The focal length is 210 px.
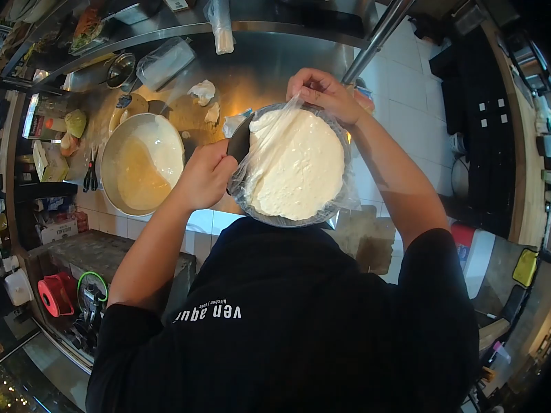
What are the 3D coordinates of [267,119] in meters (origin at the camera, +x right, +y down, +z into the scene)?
(-0.011, -0.140, 0.324)

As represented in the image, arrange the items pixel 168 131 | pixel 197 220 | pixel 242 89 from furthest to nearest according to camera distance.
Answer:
pixel 197 220, pixel 242 89, pixel 168 131

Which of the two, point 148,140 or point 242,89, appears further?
point 242,89

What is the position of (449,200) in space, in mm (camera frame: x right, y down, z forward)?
(1489, -57, 1347)

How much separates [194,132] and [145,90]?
29.2cm

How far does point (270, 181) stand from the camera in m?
0.339

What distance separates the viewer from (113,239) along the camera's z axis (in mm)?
1454

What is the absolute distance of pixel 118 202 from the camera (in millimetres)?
552

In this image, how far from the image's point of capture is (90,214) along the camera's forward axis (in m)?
1.501

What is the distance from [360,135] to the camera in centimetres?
34.2

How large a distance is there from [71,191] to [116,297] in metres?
2.033

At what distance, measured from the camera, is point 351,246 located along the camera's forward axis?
1.445 m

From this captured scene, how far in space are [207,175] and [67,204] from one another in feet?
7.212

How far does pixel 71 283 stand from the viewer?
0.852 meters

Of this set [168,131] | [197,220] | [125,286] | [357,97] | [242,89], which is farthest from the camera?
[197,220]

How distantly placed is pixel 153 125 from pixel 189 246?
110.4cm

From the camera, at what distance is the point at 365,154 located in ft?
1.182

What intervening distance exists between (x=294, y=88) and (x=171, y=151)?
0.504 m

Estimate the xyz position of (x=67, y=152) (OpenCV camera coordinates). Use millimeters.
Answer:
(-954, -261, 599)

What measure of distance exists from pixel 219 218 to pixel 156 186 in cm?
80.2

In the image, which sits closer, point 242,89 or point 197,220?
point 242,89

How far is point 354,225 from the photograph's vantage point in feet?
4.634
